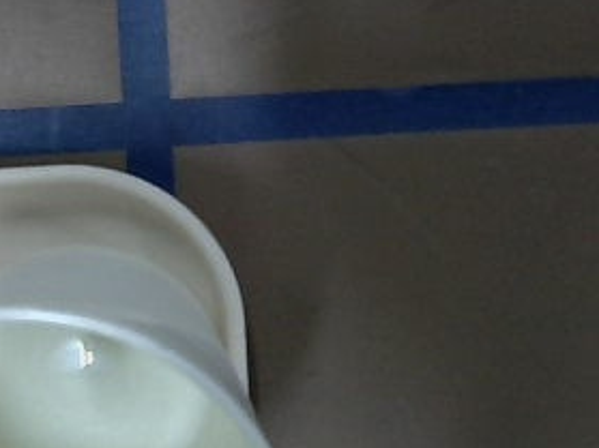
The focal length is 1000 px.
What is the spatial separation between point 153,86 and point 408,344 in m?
0.078

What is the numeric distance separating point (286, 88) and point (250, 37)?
0.042 feet

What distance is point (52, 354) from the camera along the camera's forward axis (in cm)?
20.9

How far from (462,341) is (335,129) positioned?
0.054m

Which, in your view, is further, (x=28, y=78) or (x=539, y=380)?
(x=539, y=380)

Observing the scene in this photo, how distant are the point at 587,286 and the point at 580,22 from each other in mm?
56

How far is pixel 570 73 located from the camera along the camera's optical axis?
209 mm

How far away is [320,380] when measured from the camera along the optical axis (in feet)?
0.717

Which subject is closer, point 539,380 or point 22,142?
point 22,142

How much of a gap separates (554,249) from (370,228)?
0.132 feet

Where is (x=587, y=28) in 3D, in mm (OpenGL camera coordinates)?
(59, 40, -207)

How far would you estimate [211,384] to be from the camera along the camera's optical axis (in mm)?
148

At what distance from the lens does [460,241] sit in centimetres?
21.4

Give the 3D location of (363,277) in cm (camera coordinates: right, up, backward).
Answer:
(1.4, -1.1, -21.4)

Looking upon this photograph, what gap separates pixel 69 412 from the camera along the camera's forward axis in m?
0.213

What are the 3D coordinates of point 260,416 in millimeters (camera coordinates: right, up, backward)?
(-9, -42, -219)

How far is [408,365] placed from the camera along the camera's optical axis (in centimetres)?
21.9

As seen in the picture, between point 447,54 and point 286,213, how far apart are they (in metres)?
0.047

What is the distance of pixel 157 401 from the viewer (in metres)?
0.214

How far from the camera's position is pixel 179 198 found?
207mm
